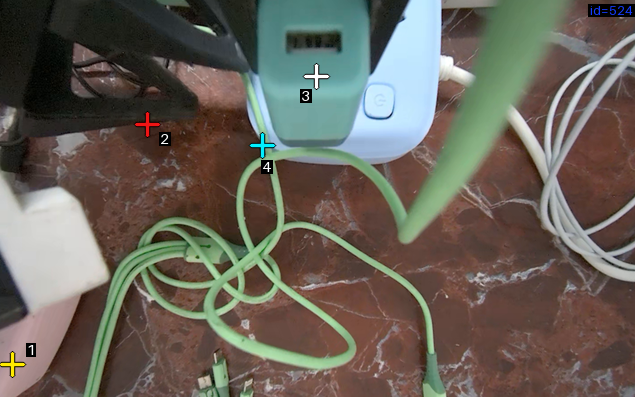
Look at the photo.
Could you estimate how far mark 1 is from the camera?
0.149 meters.
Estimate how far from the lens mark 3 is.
0.070 meters.
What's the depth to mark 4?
0.184 meters.
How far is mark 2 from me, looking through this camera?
0.184 meters.
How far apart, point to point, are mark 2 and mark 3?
0.154 meters.
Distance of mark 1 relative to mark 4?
0.175 meters.
